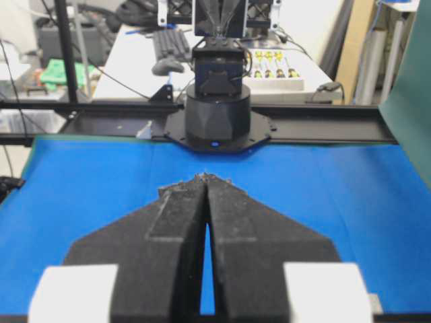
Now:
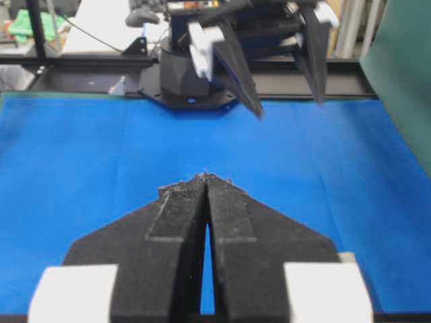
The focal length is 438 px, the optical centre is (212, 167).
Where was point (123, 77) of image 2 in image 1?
[150, 122]
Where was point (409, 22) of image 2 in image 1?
[426, 70]
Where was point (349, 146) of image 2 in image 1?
[370, 189]
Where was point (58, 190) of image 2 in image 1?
[87, 227]
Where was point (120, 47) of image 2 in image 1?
[148, 94]
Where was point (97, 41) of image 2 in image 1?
[126, 88]
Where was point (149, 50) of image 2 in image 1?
[175, 96]
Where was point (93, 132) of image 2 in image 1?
[120, 173]
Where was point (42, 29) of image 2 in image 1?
[75, 76]
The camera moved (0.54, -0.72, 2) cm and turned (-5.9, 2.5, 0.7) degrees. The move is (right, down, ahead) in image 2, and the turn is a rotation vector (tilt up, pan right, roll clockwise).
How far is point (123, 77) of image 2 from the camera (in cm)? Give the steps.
Same point in image 1: (150, 122)
Lens distortion: small
With the camera's turn undone = (150, 122) rotated by (5.9, -2.5, -0.7) degrees = (128, 76)
Disparity in x = 128 − 123 = 5 px, too small to triangulate
Depth ≈ 80.4 cm
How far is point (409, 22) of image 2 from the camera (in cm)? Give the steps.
Same point in image 1: (426, 70)
Lens distortion: small
With the camera's turn undone = (426, 70) rotated by (5.9, -2.5, -0.7) degrees = (407, 21)
Disparity in x = 407 − 409 = -2 px, too small to triangulate
Depth ≈ 73.7 cm
